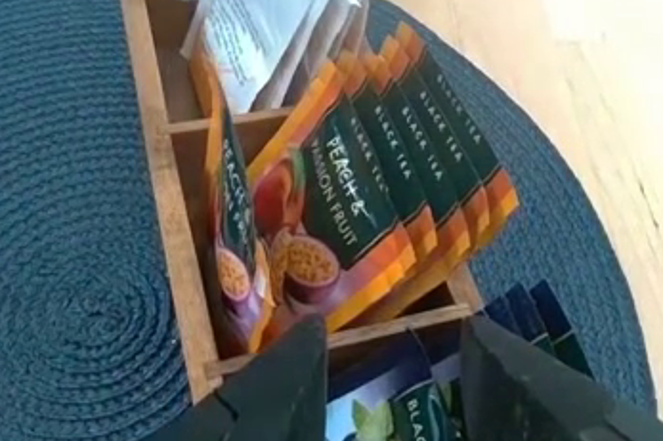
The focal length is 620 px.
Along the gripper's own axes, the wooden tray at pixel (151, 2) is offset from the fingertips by 7.7 cm left, 6.3 cm up and 13.6 cm forward.
